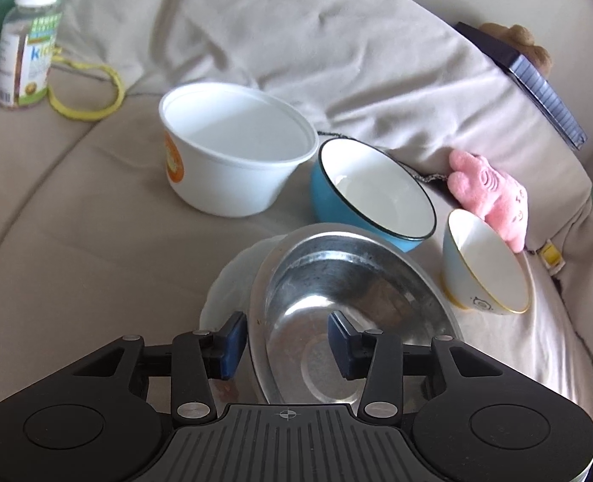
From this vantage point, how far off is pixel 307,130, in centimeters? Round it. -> 29
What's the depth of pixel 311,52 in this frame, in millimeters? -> 423
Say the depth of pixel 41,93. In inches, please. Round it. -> 11
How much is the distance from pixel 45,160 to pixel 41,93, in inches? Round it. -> 5
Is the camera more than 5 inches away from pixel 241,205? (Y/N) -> Y
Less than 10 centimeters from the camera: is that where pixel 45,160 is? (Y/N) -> N
